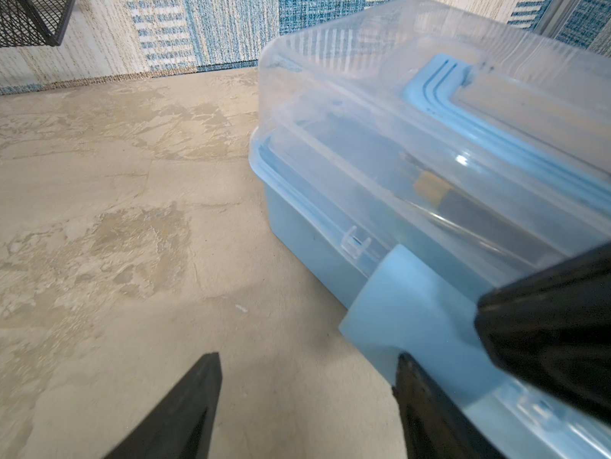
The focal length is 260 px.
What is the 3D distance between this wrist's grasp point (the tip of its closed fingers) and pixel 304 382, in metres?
0.071

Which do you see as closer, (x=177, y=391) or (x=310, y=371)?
(x=177, y=391)

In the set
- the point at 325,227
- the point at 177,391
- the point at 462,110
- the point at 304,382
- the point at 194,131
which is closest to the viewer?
the point at 177,391

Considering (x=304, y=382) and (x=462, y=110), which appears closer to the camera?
(x=462, y=110)

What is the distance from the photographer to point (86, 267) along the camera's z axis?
191 millimetres

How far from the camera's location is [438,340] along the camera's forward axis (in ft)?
0.281

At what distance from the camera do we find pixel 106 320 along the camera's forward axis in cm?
17.1

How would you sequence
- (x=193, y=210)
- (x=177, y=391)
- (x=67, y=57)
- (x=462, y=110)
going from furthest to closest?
(x=67, y=57) → (x=193, y=210) → (x=462, y=110) → (x=177, y=391)

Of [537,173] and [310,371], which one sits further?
[310,371]

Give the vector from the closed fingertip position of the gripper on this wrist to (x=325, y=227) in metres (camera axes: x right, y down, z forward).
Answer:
(0.010, -0.049, 0.033)

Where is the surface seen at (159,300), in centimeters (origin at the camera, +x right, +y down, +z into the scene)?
(-10.0, 4.5, 17.9)

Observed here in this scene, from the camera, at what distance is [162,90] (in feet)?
1.067

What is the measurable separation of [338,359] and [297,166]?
0.113 meters

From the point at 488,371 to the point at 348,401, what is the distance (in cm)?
9.6

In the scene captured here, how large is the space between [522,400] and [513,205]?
2.60 inches

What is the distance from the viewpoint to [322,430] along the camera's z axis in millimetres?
144

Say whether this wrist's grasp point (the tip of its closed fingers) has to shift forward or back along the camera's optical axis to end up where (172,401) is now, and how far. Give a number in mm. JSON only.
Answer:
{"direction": "back", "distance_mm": 23}

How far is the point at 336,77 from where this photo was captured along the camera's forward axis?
0.101 meters

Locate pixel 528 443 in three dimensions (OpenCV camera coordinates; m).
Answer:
(0.080, 0.071, 0.093)

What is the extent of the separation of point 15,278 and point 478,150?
0.286 meters

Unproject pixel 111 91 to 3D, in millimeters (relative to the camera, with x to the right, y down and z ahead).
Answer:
(-243, -161, 318)

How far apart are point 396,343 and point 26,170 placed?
0.341 metres

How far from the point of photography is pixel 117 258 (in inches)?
7.70

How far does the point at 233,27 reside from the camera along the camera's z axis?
367mm

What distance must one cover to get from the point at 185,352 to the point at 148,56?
0.386m

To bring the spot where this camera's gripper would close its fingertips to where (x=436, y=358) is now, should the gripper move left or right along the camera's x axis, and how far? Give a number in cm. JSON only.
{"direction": "right", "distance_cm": 4.4}

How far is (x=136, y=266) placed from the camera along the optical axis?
0.631 ft
